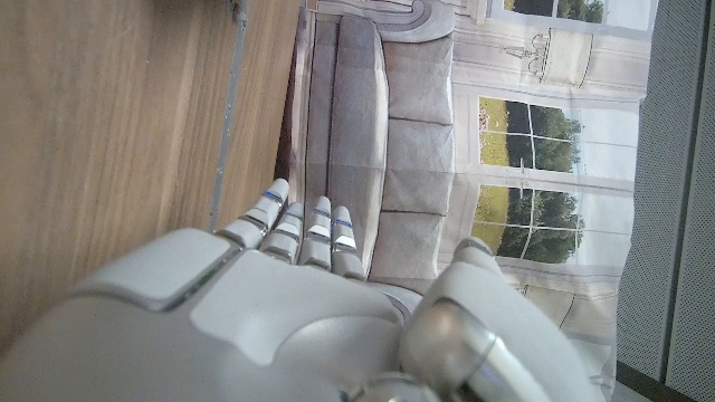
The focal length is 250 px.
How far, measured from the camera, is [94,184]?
12.8cm

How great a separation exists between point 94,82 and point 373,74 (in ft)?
1.64

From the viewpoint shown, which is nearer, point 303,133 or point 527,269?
point 303,133

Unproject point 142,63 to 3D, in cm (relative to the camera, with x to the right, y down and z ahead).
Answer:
(-12.9, -8.0, 14.6)

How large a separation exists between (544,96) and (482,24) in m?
0.22

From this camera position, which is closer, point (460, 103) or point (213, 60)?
point (213, 60)

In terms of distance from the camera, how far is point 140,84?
0.482 feet

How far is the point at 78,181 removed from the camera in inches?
4.72

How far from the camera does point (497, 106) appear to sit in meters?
0.58

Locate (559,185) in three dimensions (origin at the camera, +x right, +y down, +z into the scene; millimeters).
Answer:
(459, -51, 576)

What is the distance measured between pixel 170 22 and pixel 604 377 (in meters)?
1.08

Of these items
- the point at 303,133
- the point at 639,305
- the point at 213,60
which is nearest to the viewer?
the point at 213,60

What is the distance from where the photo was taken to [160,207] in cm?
18.2

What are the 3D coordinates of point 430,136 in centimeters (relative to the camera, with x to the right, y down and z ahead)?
(15.2, -14.8, 54.4)

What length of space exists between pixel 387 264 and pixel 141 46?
0.51 metres

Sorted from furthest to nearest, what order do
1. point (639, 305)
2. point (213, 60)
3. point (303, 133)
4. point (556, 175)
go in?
point (639, 305) > point (556, 175) > point (303, 133) > point (213, 60)

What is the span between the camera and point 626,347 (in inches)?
48.24

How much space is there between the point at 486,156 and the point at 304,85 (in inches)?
16.80

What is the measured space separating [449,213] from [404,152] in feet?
0.55

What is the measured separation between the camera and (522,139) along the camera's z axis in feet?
1.89

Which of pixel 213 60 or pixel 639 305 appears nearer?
pixel 213 60

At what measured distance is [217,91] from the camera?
9.38 inches

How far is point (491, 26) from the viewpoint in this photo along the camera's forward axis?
0.58 meters
